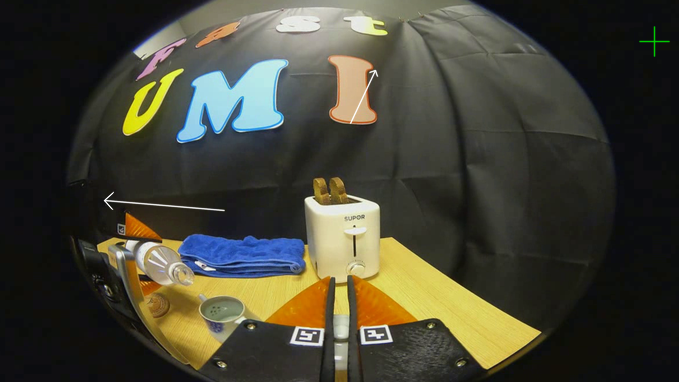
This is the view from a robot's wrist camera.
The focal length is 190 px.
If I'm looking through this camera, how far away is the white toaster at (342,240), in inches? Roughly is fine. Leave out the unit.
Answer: 11
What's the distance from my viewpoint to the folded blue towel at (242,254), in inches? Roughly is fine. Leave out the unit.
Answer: 14
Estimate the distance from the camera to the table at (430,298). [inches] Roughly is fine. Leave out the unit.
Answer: 9
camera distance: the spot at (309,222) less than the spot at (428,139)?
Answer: yes
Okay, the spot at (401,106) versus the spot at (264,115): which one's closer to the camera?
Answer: spot at (264,115)
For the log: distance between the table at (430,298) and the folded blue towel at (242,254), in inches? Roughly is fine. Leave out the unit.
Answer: 15
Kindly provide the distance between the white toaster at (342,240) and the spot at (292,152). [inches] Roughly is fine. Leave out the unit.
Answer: 13
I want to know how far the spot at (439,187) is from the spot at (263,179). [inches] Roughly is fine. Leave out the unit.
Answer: 20
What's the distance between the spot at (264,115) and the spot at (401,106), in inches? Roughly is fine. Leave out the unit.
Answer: 18
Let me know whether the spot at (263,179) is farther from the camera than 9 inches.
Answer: yes
